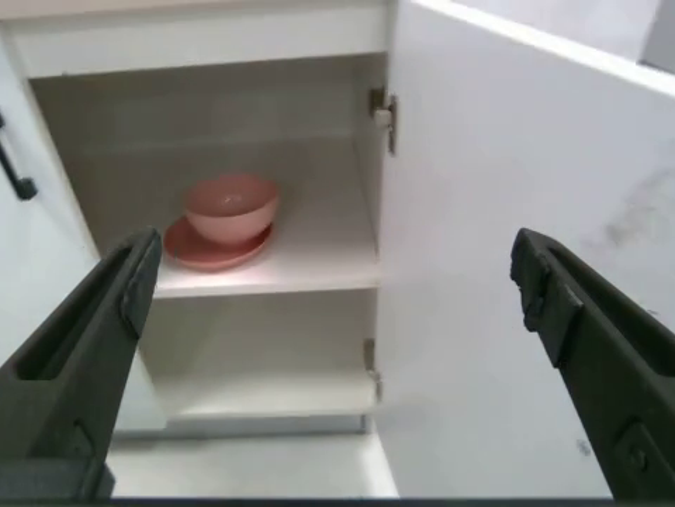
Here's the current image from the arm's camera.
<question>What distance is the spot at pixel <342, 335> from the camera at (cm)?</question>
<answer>87.9 centimeters</answer>
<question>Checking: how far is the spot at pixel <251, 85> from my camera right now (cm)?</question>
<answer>88.4 centimeters</answer>
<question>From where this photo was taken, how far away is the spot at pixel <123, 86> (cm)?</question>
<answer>85.4 centimeters</answer>
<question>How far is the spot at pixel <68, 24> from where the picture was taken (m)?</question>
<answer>0.384 meters</answer>
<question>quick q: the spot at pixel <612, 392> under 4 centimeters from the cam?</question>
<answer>nope</answer>
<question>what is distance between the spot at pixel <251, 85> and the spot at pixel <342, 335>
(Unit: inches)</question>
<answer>20.4 inches</answer>
